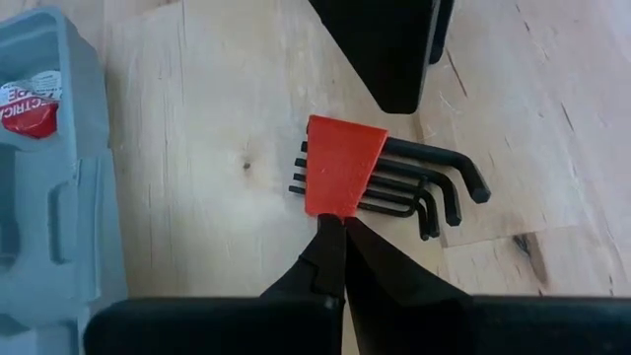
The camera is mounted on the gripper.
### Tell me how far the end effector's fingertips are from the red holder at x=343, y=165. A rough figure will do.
approx 2 cm

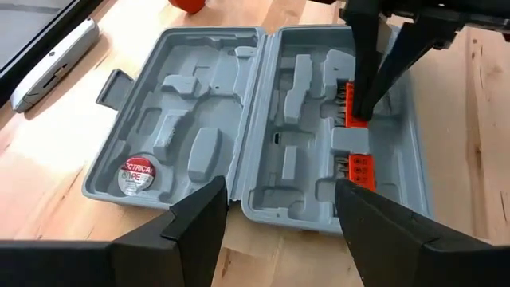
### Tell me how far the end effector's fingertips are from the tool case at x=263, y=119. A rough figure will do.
approx 12 cm

